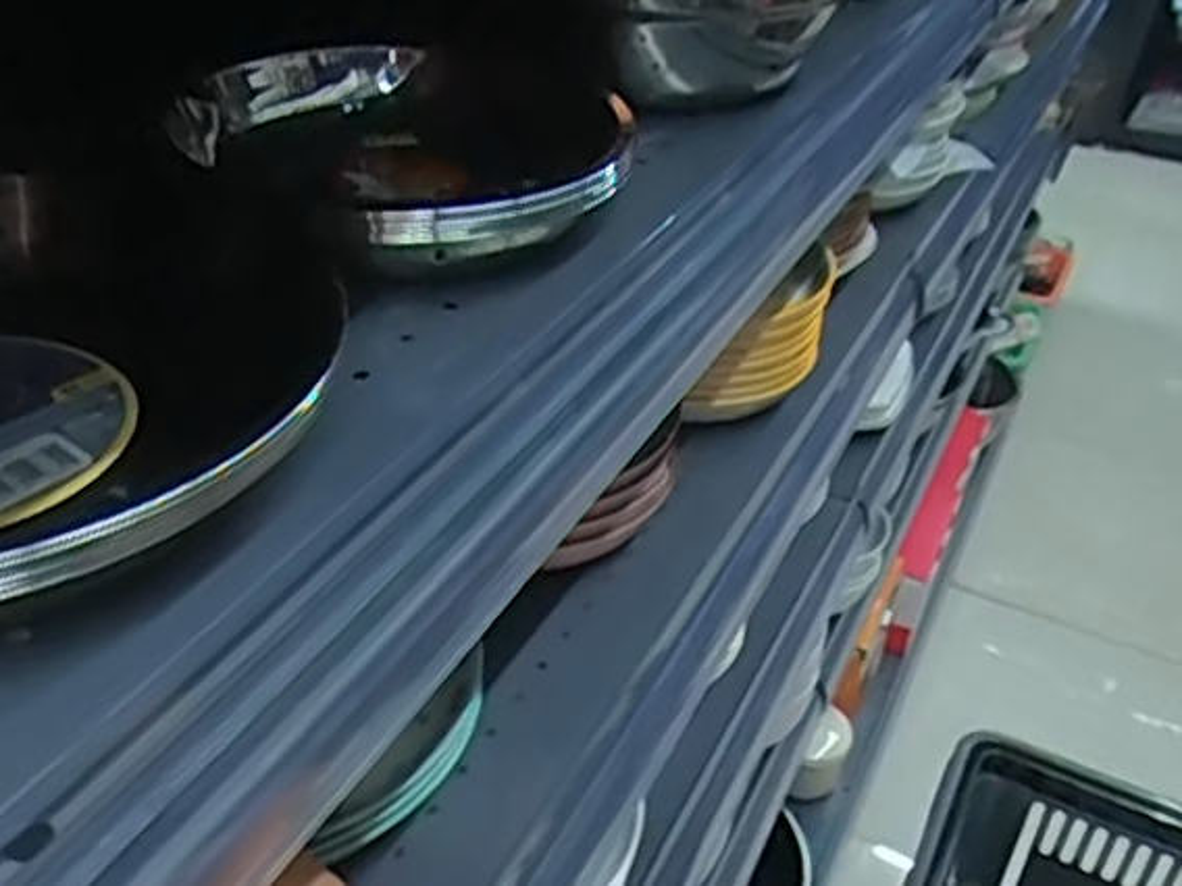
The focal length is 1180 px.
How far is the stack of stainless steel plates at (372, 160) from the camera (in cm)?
43.1
